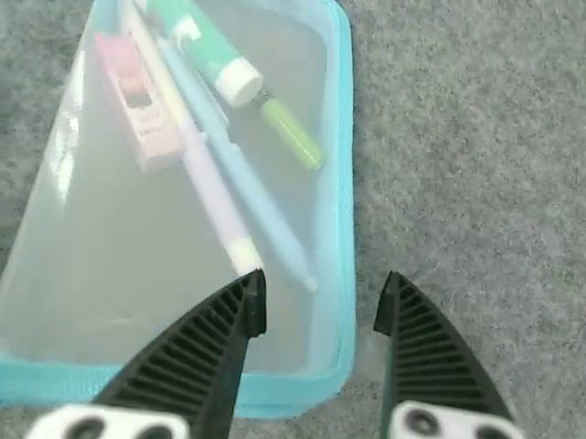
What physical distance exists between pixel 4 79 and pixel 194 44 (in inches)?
3.58

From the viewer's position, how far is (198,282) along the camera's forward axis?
0.19 m

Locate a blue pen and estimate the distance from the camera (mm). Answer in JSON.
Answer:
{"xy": [252, 198], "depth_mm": 201}

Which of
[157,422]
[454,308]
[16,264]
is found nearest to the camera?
[157,422]

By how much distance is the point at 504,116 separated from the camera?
0.799ft

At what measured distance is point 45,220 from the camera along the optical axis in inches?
7.38

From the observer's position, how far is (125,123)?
19.7cm

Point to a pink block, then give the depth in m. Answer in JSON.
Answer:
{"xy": [137, 91], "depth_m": 0.200}

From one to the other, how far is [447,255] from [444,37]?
12.8 cm

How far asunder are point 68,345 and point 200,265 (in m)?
0.06

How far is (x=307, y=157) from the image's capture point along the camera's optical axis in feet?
0.69

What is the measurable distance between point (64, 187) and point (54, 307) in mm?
54

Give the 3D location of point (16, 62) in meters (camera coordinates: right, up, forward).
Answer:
(-0.136, 0.076, 0.197)

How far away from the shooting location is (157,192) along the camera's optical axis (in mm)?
194

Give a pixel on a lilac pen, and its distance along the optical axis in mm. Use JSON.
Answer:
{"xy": [205, 182], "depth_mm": 198}

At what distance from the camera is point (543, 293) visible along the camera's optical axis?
0.763 feet

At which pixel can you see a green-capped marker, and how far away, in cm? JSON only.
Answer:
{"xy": [211, 51], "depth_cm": 20.6}

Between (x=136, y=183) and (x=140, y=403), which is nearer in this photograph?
(x=140, y=403)

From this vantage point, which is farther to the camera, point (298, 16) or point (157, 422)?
point (298, 16)

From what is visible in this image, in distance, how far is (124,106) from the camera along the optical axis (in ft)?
0.65

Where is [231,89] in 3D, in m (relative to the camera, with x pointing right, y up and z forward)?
(-0.034, 0.064, 0.203)
